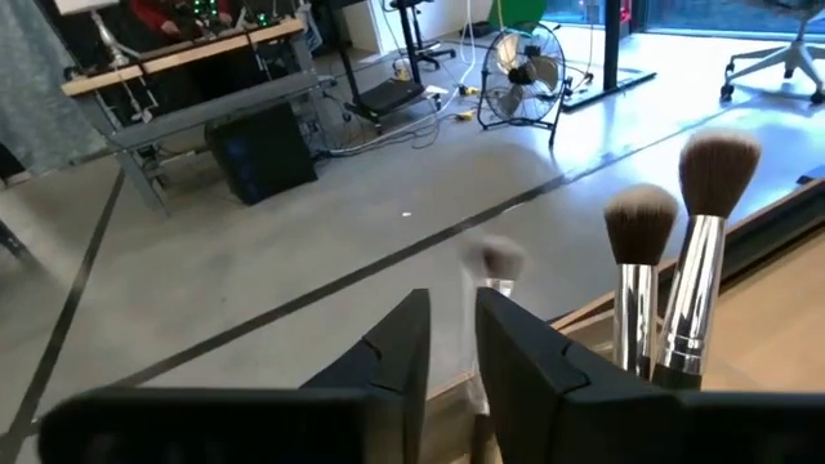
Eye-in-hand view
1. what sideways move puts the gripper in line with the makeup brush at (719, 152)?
7.6 cm right
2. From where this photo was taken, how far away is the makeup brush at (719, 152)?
11.7 cm
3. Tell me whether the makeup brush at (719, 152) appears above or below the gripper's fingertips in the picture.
above
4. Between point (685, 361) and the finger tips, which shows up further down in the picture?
point (685, 361)
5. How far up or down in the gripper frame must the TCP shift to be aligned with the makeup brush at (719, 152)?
3.7 cm up
